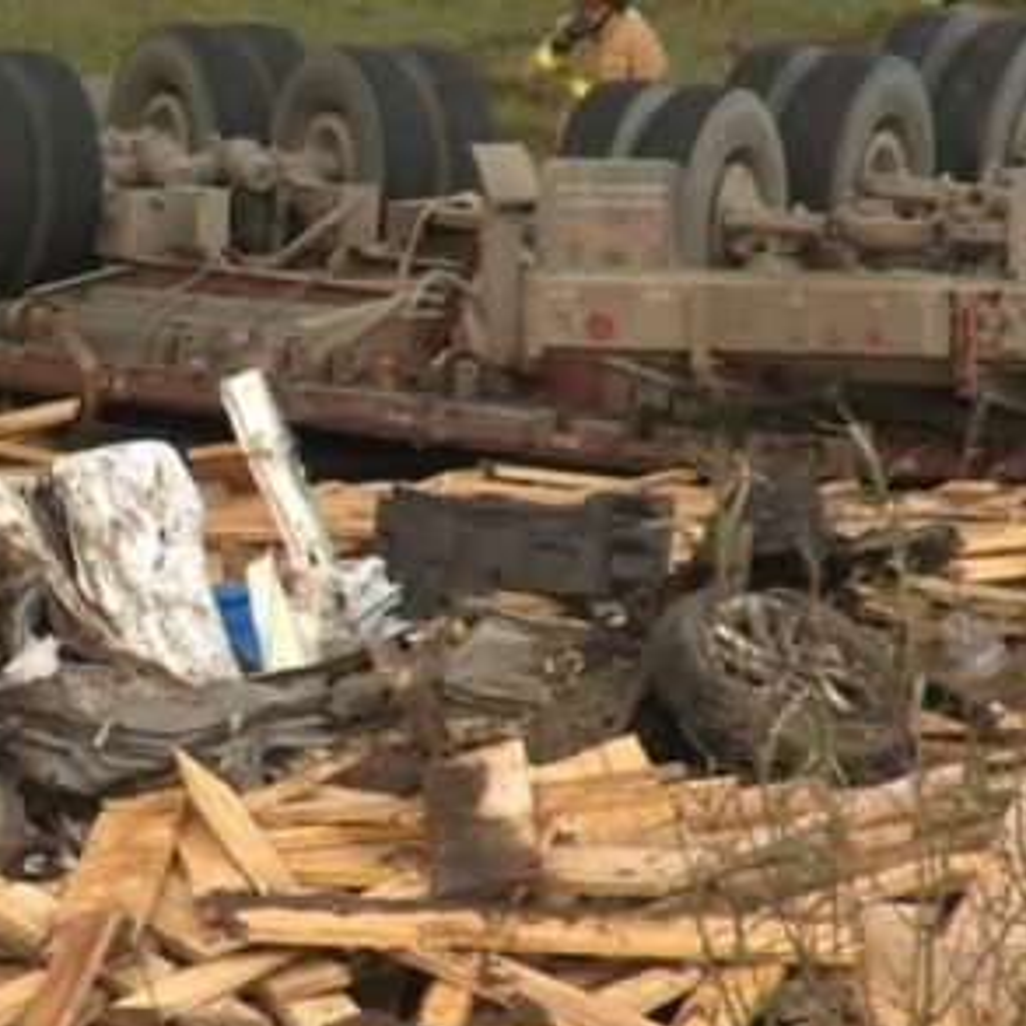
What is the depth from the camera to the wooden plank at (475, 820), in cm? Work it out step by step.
Opposite edges: (491, 744), (491, 900)
Actual size parallel to the image plane ≈ 31.0 cm
Apparent size = 900 - 744 = 156 px
Focal length ≈ 4260 px
Depth = focal length × actual size / apparent size = 4260 × 31.0 / 156 = 846.5 cm
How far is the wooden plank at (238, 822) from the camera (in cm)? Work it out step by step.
Opposite edges: (177, 751), (286, 894)
Actual size parallel to the image plane ≈ 36.4 cm
Apparent size = √((286 - 177)² + (894 - 751)²) = 180 px
Depth = focal length × actual size / apparent size = 4260 × 36.4 / 180 = 861.5 cm
